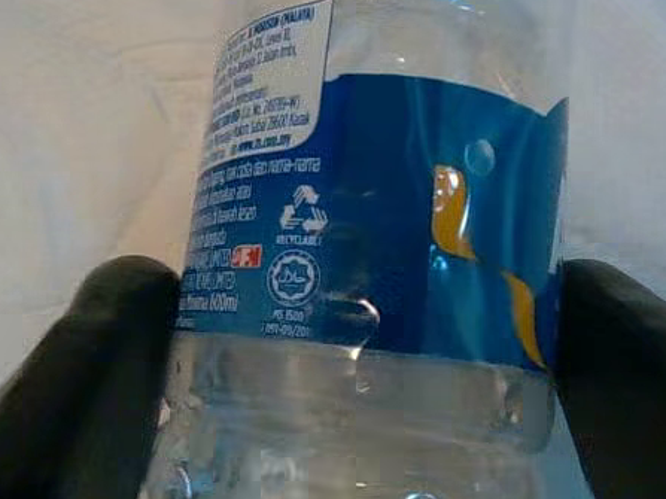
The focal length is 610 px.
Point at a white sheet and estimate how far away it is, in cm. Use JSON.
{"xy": [26, 33], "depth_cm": 16.6}
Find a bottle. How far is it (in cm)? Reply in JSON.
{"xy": [359, 395], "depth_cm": 7.3}
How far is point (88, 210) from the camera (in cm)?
14.4
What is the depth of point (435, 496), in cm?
7.5
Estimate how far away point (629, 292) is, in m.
0.082
